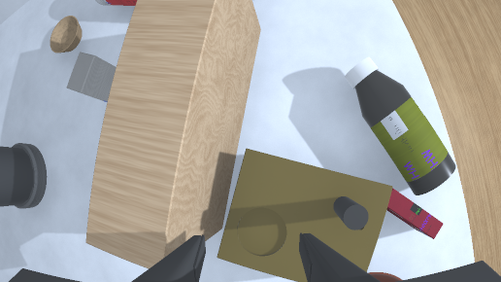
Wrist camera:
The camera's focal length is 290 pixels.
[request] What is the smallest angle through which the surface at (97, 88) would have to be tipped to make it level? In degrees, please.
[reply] 90 deg
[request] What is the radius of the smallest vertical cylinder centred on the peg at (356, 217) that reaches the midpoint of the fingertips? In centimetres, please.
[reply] 5.3 cm
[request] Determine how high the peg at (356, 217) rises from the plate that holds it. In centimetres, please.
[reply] 4.7 cm
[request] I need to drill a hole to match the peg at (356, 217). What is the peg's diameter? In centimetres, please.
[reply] 1.4 cm
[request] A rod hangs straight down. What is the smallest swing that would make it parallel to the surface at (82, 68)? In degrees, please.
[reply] 90 deg
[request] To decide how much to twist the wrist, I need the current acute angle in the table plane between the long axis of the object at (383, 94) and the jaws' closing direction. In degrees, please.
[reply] 57 deg
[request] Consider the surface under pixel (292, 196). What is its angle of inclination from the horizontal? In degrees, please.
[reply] 0 deg
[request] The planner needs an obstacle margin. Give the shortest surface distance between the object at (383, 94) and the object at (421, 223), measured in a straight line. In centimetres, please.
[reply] 0.9 cm
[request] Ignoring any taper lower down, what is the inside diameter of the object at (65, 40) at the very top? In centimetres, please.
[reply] 5.1 cm
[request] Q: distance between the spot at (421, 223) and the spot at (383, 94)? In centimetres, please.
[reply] 11.0 cm
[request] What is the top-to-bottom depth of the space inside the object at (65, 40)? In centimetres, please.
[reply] 1.5 cm
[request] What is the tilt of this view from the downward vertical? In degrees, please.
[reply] 11 deg
